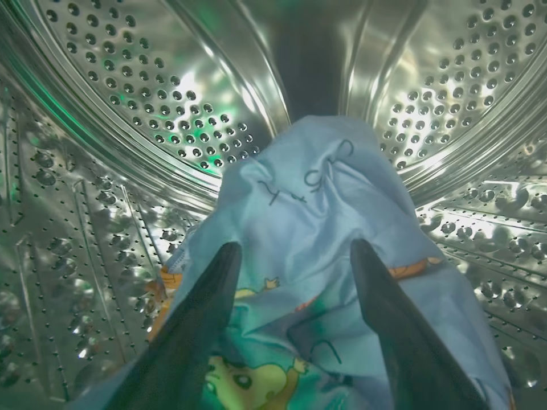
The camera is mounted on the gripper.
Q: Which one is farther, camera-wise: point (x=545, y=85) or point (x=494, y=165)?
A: point (x=494, y=165)
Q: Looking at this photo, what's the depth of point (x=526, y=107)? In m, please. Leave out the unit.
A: 0.215
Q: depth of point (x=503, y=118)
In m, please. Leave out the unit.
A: 0.227
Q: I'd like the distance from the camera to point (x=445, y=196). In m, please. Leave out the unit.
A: 0.267
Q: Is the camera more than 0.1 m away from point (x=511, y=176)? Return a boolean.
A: True
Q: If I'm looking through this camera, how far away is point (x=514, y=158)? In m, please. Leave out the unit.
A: 0.228
